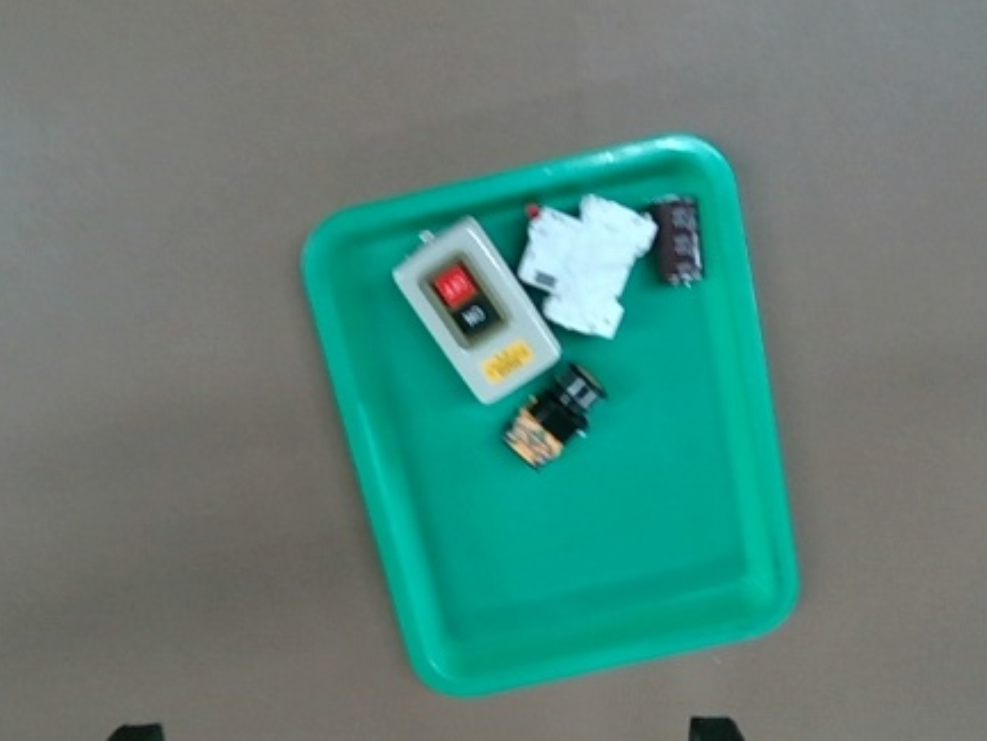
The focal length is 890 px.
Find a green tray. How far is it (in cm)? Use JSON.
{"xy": [646, 548], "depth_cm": 60.2}
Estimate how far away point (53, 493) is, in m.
0.589
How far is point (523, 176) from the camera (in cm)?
52.9
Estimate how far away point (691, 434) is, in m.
0.582
